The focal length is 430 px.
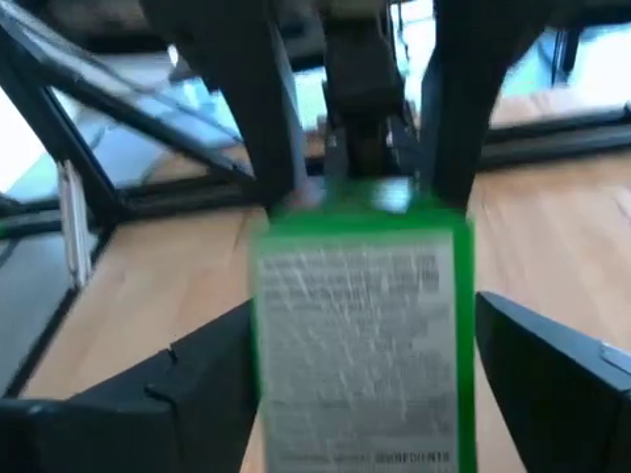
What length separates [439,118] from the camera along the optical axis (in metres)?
0.10

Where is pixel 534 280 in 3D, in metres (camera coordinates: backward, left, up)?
(-0.386, -0.203, -0.041)

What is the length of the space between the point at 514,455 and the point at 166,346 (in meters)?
0.32

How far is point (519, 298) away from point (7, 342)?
0.56 metres

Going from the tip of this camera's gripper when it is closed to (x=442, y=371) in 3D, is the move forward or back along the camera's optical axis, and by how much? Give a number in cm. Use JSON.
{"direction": "back", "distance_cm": 3.4}

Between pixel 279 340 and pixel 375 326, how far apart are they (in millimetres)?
17

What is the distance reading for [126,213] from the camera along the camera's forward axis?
590 mm

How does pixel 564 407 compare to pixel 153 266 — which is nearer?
pixel 564 407

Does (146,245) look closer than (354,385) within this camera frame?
No

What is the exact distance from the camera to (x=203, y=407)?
0.07 metres

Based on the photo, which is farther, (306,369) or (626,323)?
(626,323)

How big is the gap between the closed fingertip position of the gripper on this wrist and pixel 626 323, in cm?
33.4

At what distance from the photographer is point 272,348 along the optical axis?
0.254ft

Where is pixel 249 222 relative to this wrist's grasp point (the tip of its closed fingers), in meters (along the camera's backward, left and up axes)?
(-0.436, 0.098, 0.036)

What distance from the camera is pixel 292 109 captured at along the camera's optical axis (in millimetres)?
114

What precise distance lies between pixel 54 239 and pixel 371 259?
0.69 meters

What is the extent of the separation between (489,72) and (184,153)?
1.514 feet

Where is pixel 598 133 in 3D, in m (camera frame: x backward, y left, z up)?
(-0.497, -0.341, 0.124)

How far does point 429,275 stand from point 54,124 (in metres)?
0.55

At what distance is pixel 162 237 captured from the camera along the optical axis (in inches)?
22.19

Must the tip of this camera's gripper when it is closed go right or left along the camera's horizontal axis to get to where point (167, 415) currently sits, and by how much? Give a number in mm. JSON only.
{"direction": "left", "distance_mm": 35}

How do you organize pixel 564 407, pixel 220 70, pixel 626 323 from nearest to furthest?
pixel 564 407
pixel 220 70
pixel 626 323

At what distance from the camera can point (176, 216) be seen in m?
0.59

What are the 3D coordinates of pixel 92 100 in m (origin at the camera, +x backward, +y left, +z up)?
(-0.474, 0.244, 0.149)

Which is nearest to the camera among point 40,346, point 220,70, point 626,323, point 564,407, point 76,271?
point 564,407

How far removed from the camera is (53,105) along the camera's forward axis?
1.594 feet

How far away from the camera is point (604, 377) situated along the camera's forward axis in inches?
2.41
